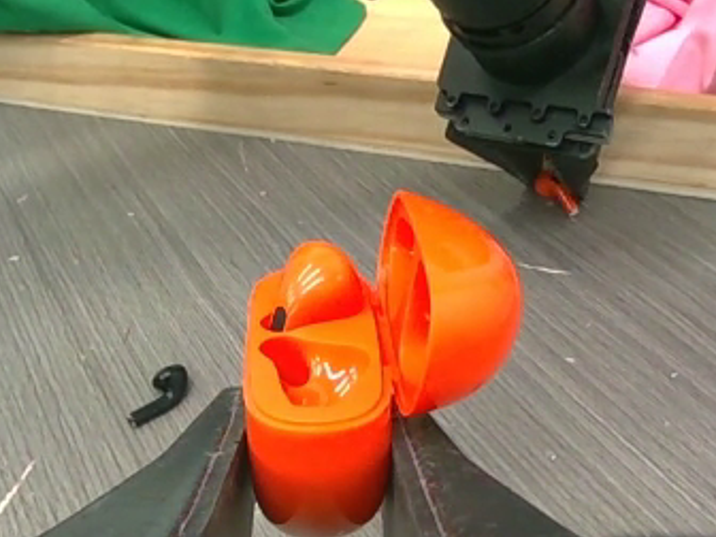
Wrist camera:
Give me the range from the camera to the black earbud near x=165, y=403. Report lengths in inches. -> 13.4
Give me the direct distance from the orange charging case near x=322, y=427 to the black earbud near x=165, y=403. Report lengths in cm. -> 24.9
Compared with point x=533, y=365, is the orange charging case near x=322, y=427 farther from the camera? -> no
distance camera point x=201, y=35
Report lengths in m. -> 0.584
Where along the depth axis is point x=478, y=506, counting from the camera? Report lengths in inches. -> 3.6
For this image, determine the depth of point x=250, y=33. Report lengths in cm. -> 58.9
